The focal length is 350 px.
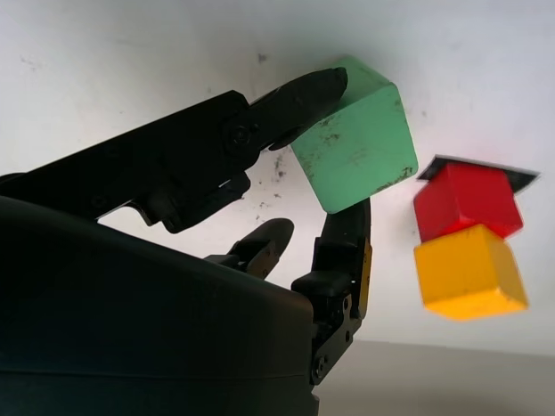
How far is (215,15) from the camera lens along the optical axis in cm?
16.4

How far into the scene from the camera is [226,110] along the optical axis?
0.09m

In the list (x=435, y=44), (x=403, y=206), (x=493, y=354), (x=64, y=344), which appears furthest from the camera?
(x=493, y=354)

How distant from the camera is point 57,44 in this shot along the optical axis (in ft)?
0.60

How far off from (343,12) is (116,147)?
0.431ft

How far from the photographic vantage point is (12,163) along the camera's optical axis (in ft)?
0.88

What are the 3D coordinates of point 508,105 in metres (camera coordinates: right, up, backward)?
(0.134, 0.060, -0.200)

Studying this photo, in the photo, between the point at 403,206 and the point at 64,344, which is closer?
the point at 64,344

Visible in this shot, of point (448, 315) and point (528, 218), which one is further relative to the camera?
point (528, 218)

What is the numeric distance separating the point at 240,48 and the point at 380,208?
0.18 meters

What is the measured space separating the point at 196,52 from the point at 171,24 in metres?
0.02

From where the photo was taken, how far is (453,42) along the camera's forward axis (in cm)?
16.9

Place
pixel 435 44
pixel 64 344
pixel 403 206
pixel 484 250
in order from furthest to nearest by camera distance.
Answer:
pixel 403 206 > pixel 484 250 > pixel 435 44 > pixel 64 344

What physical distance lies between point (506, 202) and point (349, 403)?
0.77 metres

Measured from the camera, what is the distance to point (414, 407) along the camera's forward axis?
856mm

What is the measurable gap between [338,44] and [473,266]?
0.506 feet

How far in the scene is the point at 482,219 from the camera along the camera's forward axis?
22.2 cm

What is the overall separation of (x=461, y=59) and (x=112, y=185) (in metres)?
0.18

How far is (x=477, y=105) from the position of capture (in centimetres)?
20.1

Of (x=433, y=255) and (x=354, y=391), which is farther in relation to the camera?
(x=354, y=391)

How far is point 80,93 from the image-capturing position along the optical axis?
0.21m

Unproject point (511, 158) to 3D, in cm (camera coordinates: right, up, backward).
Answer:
(16.3, 3.5, -23.9)

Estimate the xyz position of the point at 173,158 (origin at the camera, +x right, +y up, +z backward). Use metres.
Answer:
(-0.025, 0.012, -0.083)
